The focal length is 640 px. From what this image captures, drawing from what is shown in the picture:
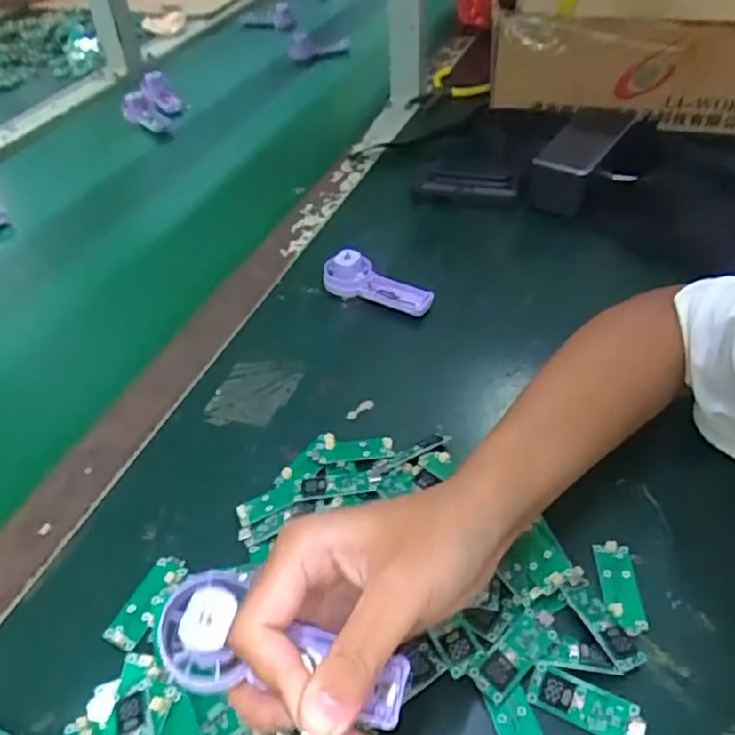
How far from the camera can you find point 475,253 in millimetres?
576

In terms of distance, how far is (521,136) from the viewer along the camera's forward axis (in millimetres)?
681

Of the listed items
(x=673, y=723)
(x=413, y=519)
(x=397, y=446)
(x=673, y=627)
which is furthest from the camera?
(x=397, y=446)

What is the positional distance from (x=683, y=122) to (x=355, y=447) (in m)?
0.53

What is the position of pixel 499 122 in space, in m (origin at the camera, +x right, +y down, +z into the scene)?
(0.145, -0.268, 0.696)

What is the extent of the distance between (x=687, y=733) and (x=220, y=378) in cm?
34.8

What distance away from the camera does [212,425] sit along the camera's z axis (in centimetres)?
43.5

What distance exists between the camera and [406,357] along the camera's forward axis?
475 millimetres

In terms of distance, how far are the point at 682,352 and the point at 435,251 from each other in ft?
0.89

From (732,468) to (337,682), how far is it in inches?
11.65

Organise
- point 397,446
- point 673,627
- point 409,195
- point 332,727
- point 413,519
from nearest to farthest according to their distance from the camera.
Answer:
point 332,727, point 413,519, point 673,627, point 397,446, point 409,195

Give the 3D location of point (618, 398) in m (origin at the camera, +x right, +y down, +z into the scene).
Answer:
(0.135, 0.017, 0.343)

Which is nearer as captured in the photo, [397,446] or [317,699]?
[317,699]

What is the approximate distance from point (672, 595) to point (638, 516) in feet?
0.16

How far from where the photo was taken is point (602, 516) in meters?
0.37

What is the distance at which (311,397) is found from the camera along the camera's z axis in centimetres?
45.0

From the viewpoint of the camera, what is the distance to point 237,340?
490 mm

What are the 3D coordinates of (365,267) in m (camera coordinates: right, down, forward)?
(-0.002, -0.082, 0.522)

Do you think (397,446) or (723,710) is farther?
(397,446)

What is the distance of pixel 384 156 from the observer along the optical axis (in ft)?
2.24

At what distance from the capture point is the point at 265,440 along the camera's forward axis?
16.68 inches

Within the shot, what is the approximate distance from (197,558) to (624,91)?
0.60 metres

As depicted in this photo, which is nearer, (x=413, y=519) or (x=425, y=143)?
(x=413, y=519)
